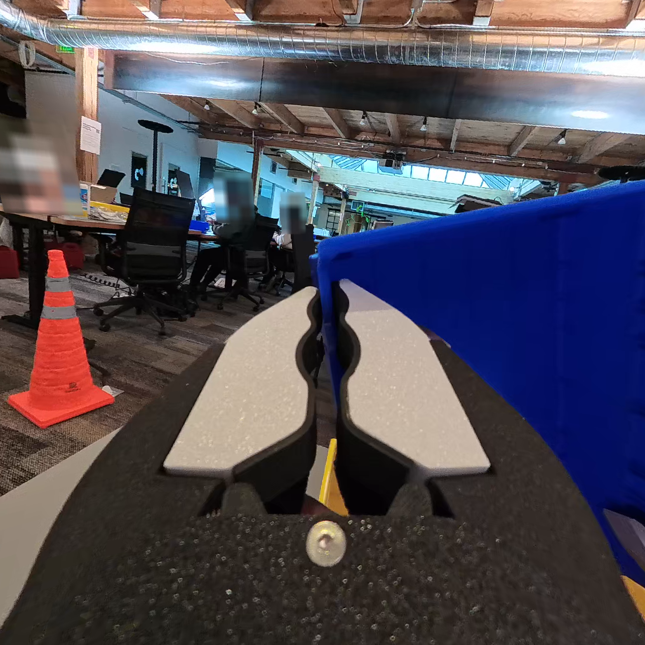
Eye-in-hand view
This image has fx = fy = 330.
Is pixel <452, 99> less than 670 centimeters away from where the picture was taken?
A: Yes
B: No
A: Yes
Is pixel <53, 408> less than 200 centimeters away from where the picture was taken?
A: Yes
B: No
A: Yes
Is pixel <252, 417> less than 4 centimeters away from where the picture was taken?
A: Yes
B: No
B: No
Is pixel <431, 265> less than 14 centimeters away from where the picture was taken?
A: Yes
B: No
B: No
